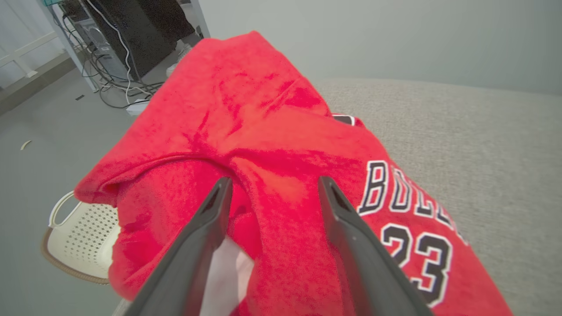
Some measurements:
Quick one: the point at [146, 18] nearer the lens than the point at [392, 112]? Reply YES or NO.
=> NO
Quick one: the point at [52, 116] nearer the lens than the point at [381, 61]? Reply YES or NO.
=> NO
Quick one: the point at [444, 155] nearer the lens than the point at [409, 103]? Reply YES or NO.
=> YES
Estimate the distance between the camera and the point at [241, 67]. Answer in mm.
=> About 150 millimetres
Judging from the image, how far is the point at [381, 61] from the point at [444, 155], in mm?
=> About 371 millimetres
